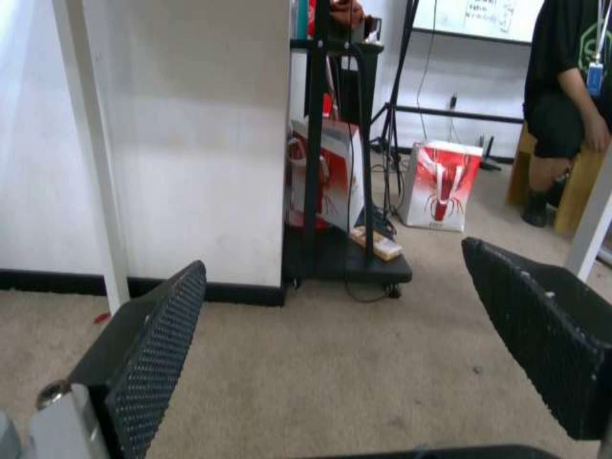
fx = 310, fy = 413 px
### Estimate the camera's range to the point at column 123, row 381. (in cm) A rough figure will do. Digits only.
7

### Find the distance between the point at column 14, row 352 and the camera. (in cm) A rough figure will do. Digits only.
72

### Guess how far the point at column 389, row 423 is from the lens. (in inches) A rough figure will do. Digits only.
26

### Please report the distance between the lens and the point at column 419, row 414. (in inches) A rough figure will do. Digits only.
27

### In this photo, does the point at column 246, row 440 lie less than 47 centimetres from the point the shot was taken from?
nope

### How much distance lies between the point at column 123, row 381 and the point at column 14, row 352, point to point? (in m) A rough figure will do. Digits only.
0.95

